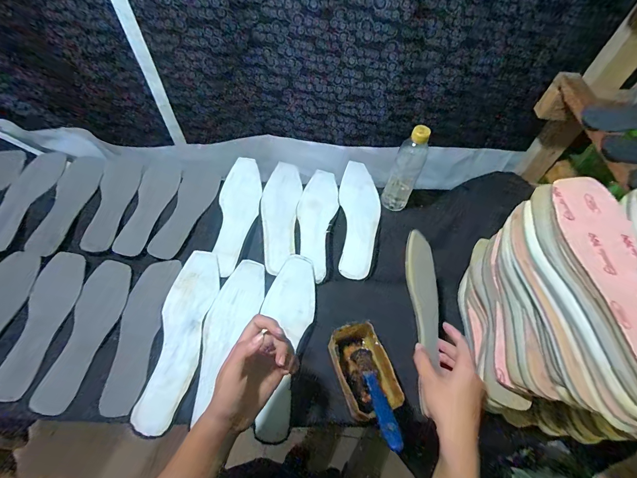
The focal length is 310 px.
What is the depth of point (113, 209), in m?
0.631
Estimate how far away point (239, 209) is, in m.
0.631
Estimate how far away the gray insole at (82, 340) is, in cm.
50.1
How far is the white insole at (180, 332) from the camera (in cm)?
50.2
